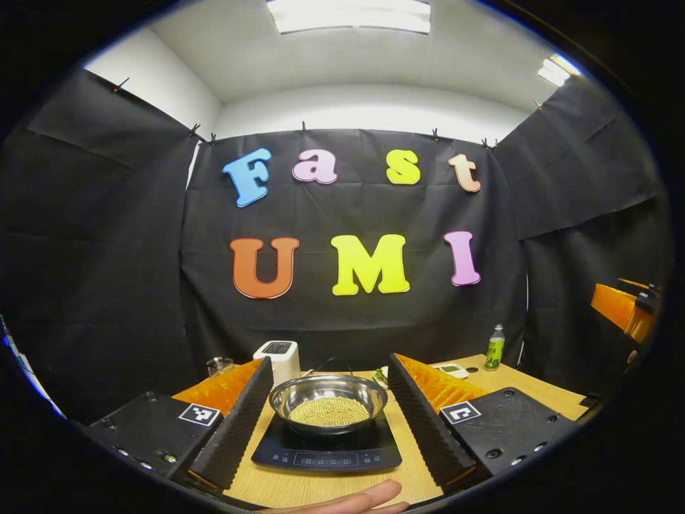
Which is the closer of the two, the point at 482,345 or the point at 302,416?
the point at 302,416
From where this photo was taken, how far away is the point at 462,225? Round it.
about 103 cm
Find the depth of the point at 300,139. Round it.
about 111 cm
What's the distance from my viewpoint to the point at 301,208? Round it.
about 103 cm
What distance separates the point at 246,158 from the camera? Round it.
about 105 cm
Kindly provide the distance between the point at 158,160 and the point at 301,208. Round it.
about 82 cm
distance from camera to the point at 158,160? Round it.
about 75 cm
